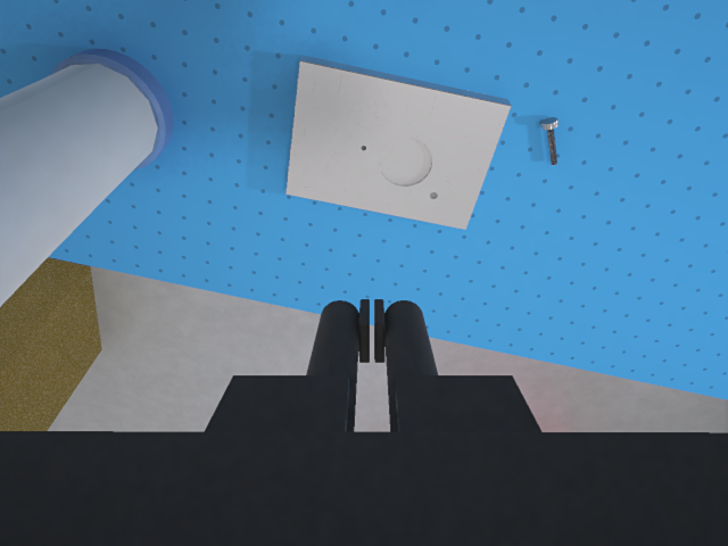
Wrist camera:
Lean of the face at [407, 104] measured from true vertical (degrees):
90 deg
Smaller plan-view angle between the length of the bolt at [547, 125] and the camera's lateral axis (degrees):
72 deg
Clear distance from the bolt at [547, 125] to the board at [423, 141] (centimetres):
2.8 cm
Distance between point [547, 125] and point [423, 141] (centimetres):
9.2 cm
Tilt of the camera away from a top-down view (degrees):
37 deg
